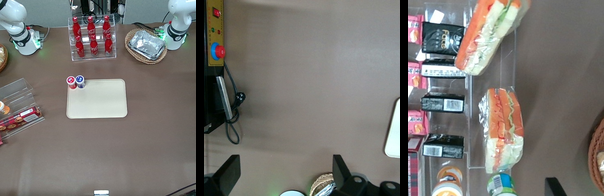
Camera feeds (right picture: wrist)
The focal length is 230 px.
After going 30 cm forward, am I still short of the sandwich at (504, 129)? no
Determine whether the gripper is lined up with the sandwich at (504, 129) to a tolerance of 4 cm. yes
